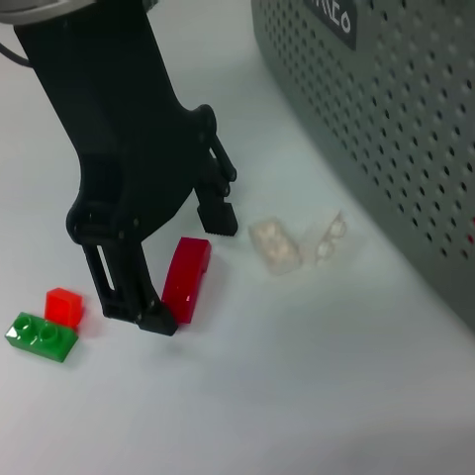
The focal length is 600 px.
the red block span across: 1.7 centimeters
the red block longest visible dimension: 4.4 centimeters
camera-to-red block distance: 30.0 centimeters
